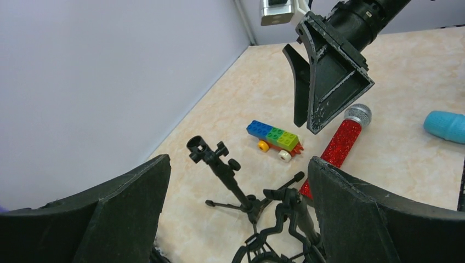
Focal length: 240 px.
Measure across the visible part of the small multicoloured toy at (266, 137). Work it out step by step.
Real size ≈ 13.9 cm
Endpoints: (246, 127), (300, 153)
Size in the image = sqrt((300 - 246)^2 + (153 - 127)^2) = 60 px
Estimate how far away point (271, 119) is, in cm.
62.7
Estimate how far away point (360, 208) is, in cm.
8.3
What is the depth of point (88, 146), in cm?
64.0
